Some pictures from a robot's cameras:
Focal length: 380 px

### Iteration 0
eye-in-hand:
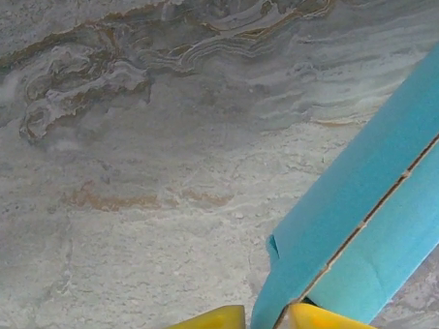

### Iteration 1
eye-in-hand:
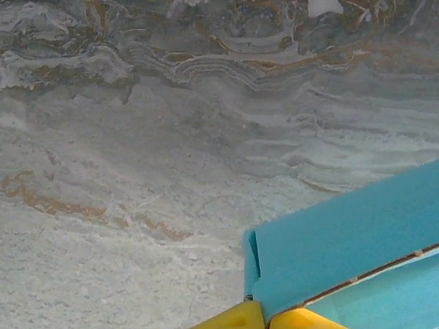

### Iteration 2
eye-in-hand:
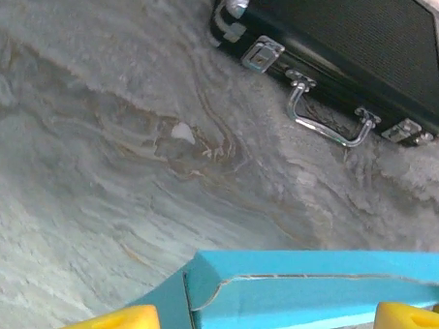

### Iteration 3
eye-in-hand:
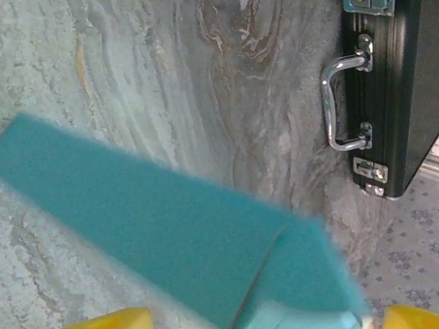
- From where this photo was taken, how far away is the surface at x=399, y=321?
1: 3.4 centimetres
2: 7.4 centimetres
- 2: 7.4 centimetres
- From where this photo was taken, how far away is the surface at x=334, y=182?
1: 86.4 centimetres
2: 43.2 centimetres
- 2: 43.2 centimetres
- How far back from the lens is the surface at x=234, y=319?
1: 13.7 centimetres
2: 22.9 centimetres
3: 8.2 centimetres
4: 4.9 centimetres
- 3: 8.2 centimetres
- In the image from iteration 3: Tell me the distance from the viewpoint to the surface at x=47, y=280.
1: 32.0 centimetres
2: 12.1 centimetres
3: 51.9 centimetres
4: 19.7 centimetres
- 4: 19.7 centimetres
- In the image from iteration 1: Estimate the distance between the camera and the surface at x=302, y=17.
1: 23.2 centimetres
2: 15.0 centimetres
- 1: 23.2 centimetres
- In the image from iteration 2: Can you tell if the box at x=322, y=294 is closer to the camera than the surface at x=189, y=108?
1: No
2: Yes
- 2: Yes
